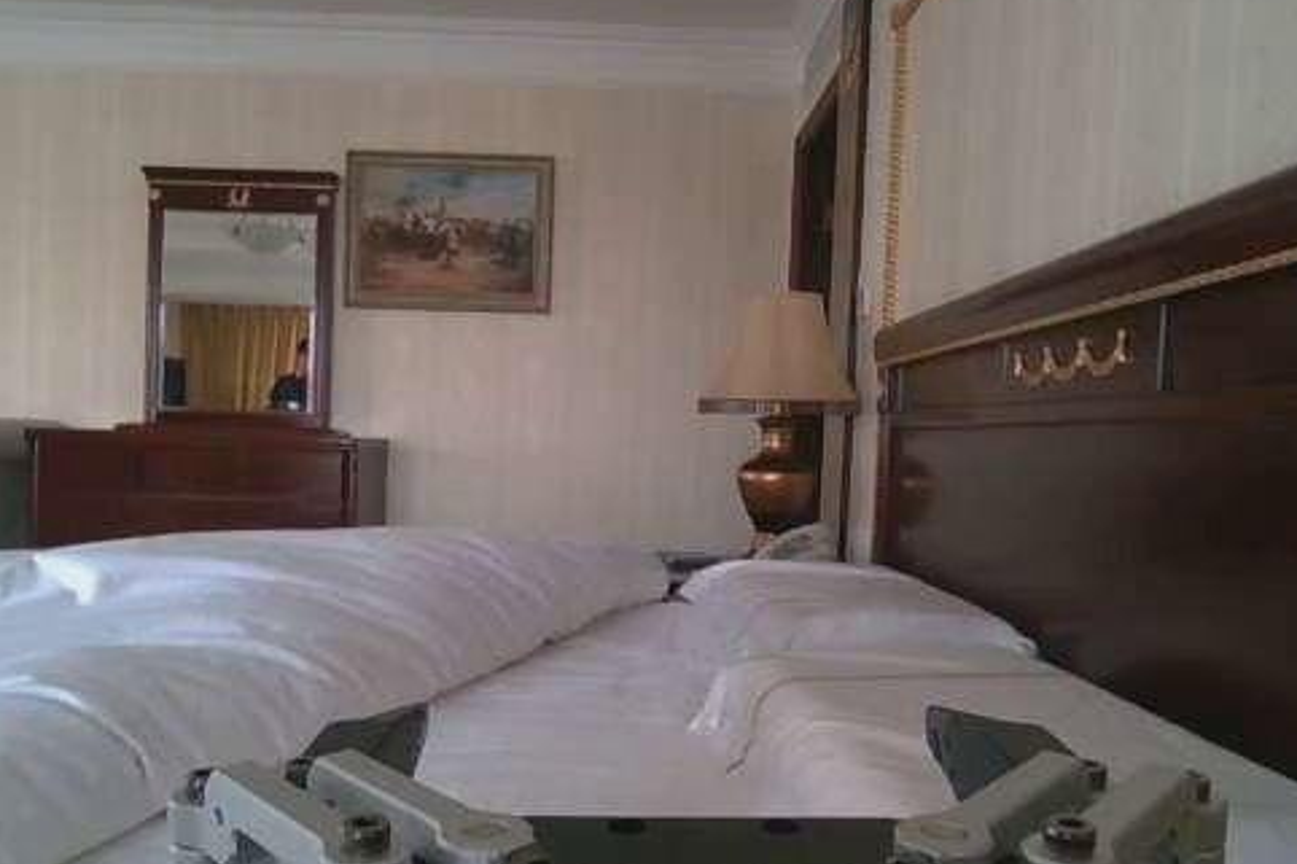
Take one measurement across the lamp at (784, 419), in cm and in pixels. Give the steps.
Actual size ≈ 55.7 cm
Edge pixels: (742, 305), (814, 502)
Size in pixels = sqrt((814 - 742)^2 + (502 - 305)^2) = 210 px
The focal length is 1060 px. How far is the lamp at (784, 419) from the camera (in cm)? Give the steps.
Distance = focal length * actual size / size in pixels = 1060 * 55.7 / 210 = 281.2 cm
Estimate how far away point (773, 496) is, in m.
2.779
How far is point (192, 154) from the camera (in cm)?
405.5
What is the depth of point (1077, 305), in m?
1.372
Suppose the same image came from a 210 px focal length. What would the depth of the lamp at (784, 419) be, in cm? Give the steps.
Distance = focal length * actual size / size in pixels = 210 * 55.7 / 210 = 55.7 cm
